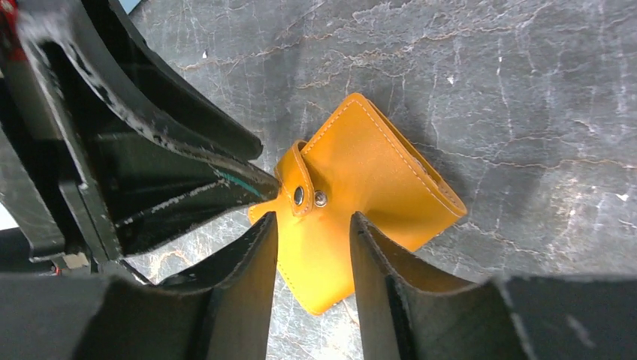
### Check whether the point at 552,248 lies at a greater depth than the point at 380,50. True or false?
false

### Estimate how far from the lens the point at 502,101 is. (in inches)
5.4 inches

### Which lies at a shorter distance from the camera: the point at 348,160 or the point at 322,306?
the point at 348,160

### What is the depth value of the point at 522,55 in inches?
5.1 inches

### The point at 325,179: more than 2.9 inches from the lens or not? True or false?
true

